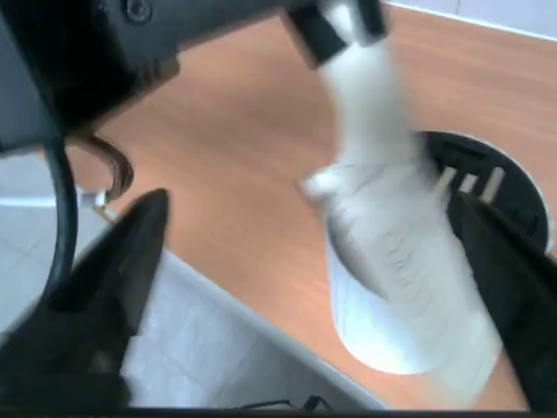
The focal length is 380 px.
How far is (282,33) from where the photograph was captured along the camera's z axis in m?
0.767

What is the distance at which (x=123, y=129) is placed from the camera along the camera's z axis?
709 mm

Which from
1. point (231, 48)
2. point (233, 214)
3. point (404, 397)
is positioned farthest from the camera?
point (231, 48)

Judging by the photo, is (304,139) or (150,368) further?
(150,368)

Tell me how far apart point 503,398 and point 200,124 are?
0.582 meters

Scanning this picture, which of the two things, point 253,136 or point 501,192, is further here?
point 253,136

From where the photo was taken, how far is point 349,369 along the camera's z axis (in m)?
0.414

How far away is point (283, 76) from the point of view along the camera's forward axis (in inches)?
27.50

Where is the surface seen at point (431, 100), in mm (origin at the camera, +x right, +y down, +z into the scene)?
(244, -174, 599)

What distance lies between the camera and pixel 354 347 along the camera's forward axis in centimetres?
39.1

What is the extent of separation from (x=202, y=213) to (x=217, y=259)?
0.275ft

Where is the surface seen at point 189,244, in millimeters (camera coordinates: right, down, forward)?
(-127, 51, 542)

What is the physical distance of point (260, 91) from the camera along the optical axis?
2.259ft

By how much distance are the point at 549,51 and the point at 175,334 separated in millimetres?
1319

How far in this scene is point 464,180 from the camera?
0.283 metres

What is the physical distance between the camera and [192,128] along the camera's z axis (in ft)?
2.203

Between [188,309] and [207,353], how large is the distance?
0.181 metres

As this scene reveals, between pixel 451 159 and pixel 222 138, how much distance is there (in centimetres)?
42.6

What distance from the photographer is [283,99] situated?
26.19 inches

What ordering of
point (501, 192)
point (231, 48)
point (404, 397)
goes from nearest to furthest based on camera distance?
1. point (501, 192)
2. point (404, 397)
3. point (231, 48)

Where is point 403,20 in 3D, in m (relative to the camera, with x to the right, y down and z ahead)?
(0.238, -0.361, 0.713)

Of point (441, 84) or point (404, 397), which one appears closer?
point (404, 397)

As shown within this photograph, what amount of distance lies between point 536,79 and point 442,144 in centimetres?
41.8
